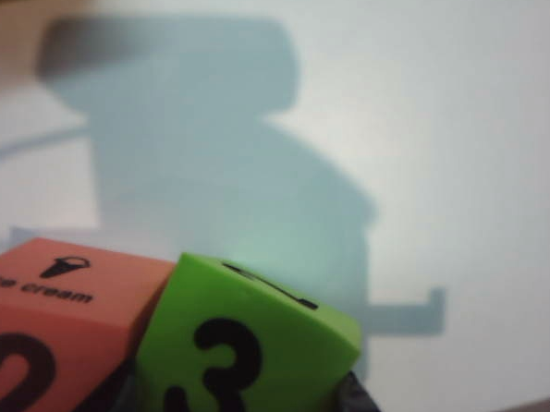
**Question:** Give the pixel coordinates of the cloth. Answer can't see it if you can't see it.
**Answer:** can't see it

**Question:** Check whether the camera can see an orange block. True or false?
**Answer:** True.

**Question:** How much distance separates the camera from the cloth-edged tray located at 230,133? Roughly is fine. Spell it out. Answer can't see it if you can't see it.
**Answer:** can't see it

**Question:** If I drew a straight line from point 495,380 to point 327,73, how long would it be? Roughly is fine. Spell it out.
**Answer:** One hundred thirty-five millimetres.

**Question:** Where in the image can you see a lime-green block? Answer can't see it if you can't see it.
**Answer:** 241,357

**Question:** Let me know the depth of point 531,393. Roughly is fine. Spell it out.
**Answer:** One hundred sixty-seven millimetres.

